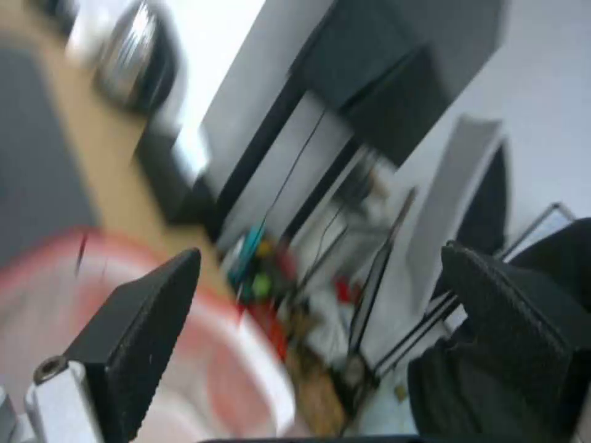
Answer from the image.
Pick the nearer of the spot at pixel x=508, y=72 and the spot at pixel x=89, y=71.
Answer:
spot at pixel x=89, y=71
Estimate depth: the spot at pixel x=157, y=180. Answer in inches. Round it. Leave out the unit.
Answer:
28
which is deeper the spot at pixel x=314, y=187 or the spot at pixel x=20, y=61
Answer:
spot at pixel x=314, y=187
